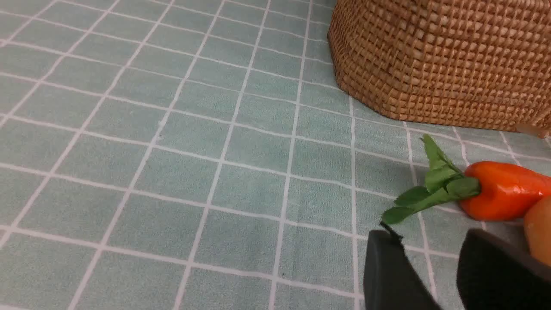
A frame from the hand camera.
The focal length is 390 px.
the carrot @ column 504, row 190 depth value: 25.8 cm.
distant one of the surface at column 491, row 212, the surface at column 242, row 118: The surface at column 242, row 118.
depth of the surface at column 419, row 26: 29.3 cm.
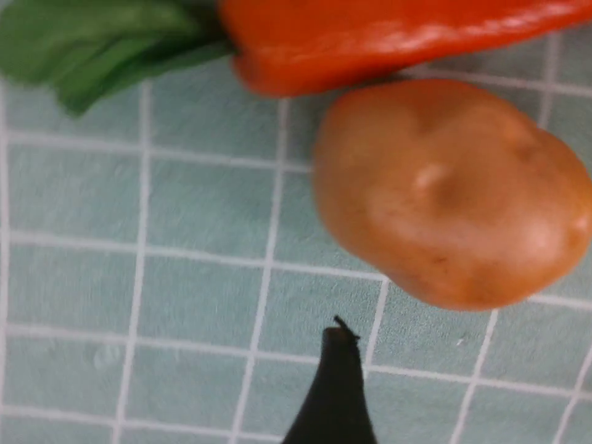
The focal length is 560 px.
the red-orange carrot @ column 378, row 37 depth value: 15.8 cm.
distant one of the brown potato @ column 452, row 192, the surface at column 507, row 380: The surface at column 507, row 380.
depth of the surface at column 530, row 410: 24.0 cm.
